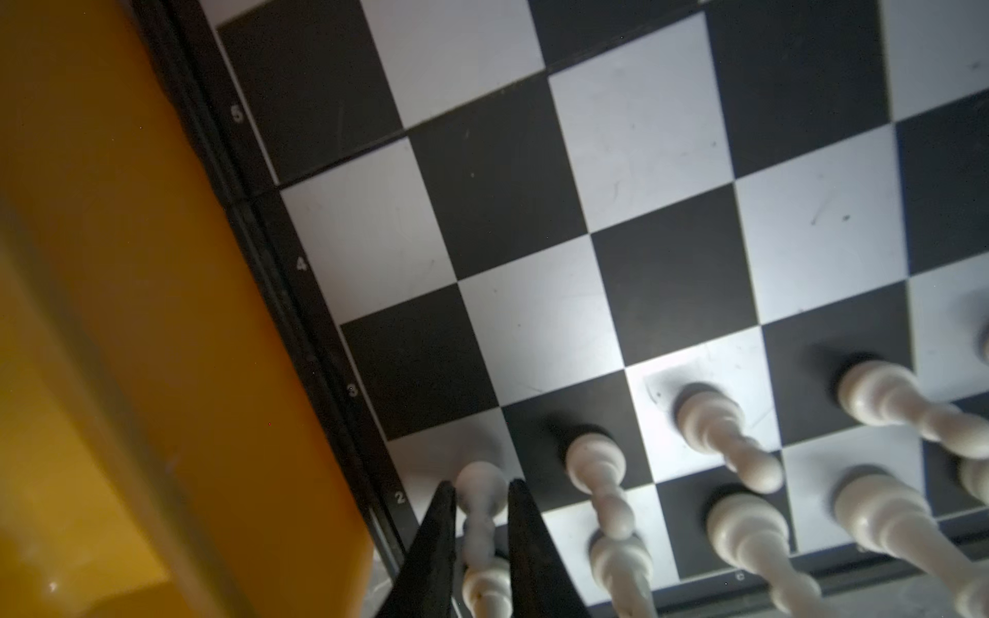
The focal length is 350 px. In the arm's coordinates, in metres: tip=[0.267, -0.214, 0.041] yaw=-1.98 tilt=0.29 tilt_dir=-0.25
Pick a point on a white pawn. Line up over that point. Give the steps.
White pawn: pixel (482, 482)
Where the gripper would land: (480, 503)
Gap right in the image ≈ 0.001 m
Gap up in the image ≈ 0.004 m
Image right, in the arm's axes = (cos(yaw), sin(yaw)) = (cos(-1.98), sin(-1.98)) = (-0.398, -0.917)
Image up, in the arm's axes = (-sin(yaw), cos(yaw)) = (0.917, -0.398)
Move = gap right × image right + gap up × image up = 0.001 × (-0.398, -0.917) + 0.004 × (0.917, -0.398) = (0.003, -0.003) m
Target = tip + move = (0.267, -0.214) + (0.003, -0.003) = (0.270, -0.217) m
Distance to move = √(0.003² + (-0.003)²) = 0.004 m
Already lined up (within 0.02 m)? 0.004 < 0.02, so yes
